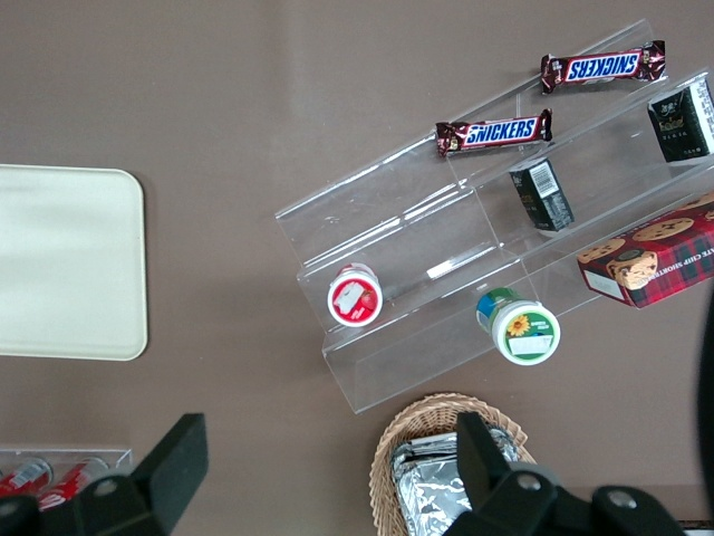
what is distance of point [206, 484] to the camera 63.8 centimetres
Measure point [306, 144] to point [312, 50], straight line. 11.0 centimetres
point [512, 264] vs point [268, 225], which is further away Point [268, 225]
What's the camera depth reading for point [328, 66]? 54.0 centimetres
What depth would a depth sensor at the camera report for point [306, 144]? 55.5 centimetres
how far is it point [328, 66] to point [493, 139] 21.7 centimetres
